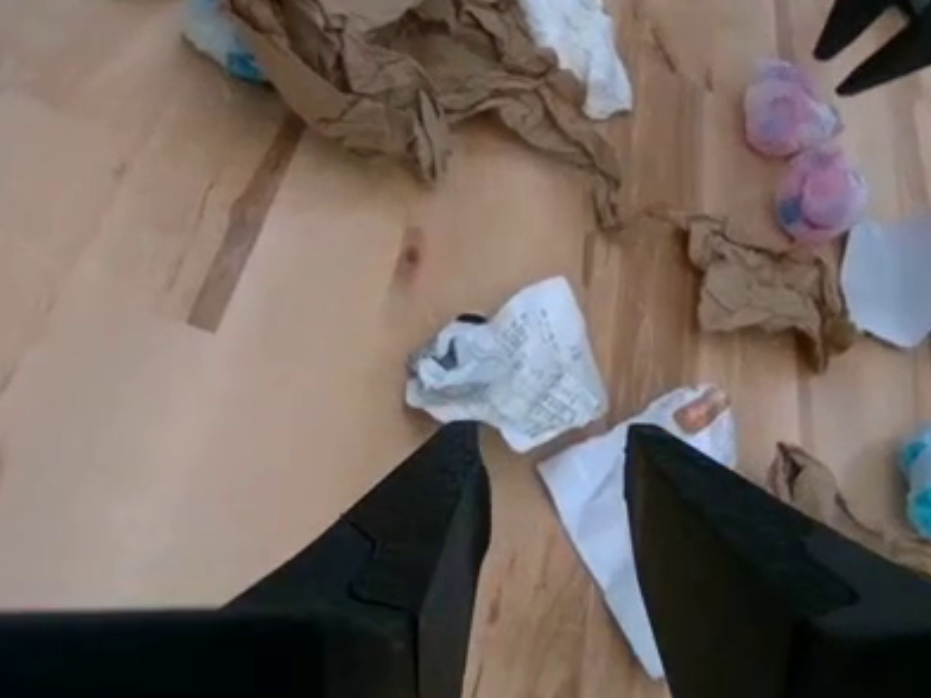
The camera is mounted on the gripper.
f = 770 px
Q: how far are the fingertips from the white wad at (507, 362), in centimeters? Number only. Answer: 14.4
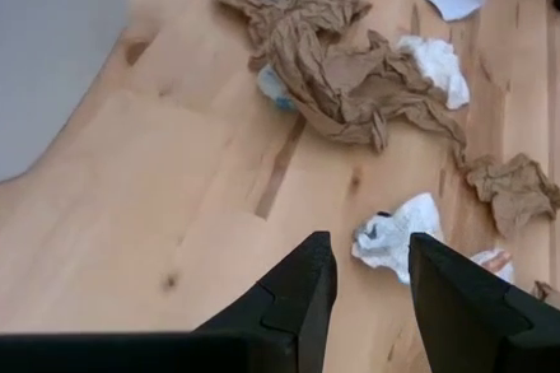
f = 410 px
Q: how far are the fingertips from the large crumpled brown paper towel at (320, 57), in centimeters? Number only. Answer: 21.8
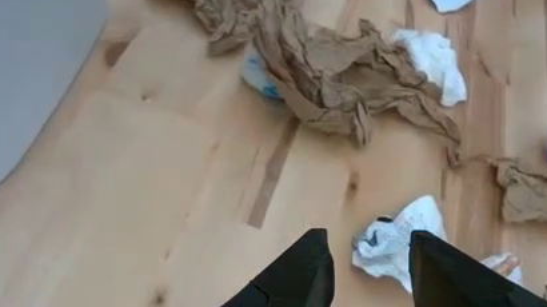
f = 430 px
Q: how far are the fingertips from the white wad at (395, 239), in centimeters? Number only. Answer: 17.6
